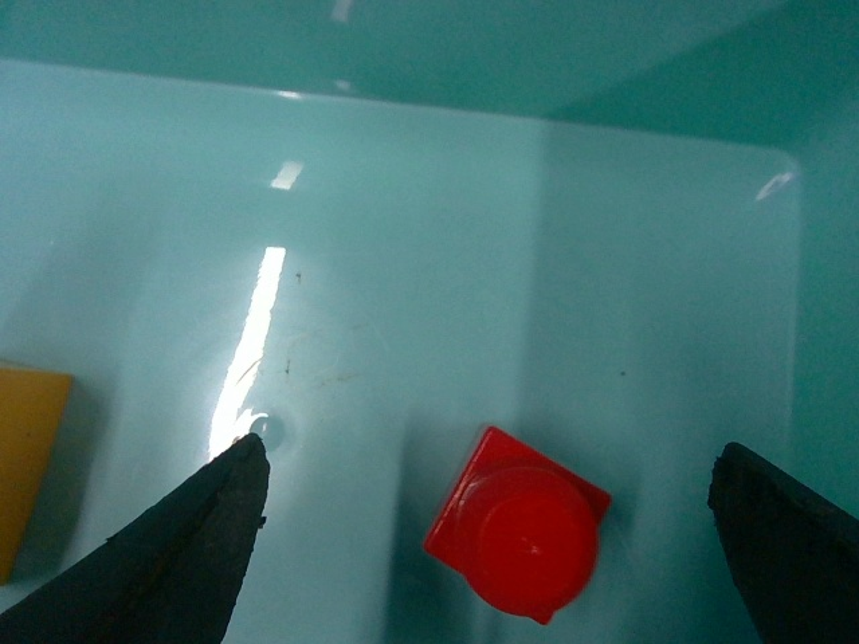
Operator: What's the vertical misalignment between the gripper heading and the red block, seen in the wrist cam? [mm] Number only. Count up as positive.
Robot: -13
Operator: My fingers vs the red block: how far apart, left to right? [mm] Number only. Use signs: + is left.
Robot: -6
